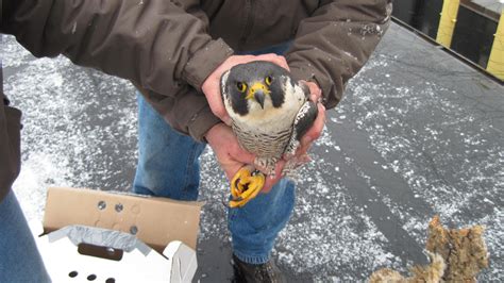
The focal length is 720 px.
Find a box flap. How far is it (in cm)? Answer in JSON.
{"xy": [124, 215], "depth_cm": 170.8}
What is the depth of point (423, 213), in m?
2.097
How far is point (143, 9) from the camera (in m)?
1.451
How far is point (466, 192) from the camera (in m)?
2.164
